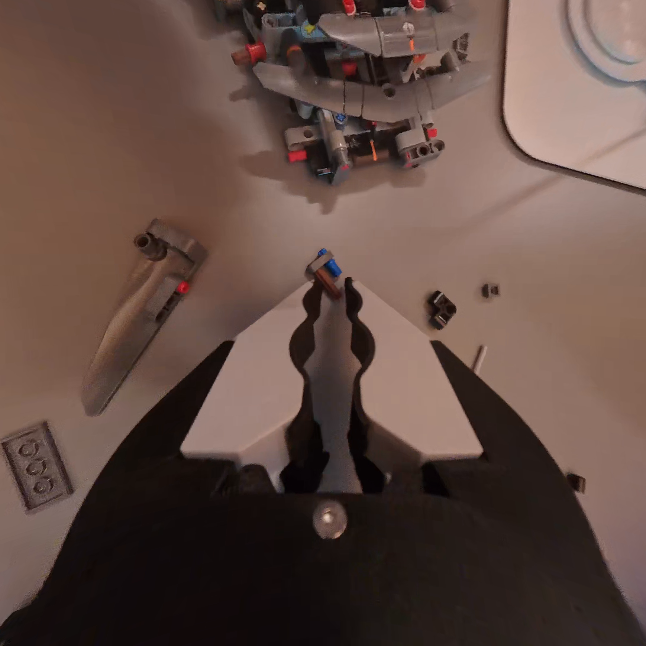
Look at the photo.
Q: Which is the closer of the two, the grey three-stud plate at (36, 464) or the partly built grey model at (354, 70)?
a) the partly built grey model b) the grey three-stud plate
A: b) the grey three-stud plate
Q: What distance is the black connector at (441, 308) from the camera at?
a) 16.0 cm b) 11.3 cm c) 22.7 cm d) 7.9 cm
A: a) 16.0 cm
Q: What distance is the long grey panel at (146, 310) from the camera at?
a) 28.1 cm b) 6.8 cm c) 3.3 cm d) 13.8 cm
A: d) 13.8 cm
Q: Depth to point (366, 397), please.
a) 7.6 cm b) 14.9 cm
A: a) 7.6 cm
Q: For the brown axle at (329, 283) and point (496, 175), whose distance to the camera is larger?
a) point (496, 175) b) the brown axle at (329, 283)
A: a) point (496, 175)
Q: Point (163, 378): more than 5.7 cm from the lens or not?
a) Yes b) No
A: a) Yes
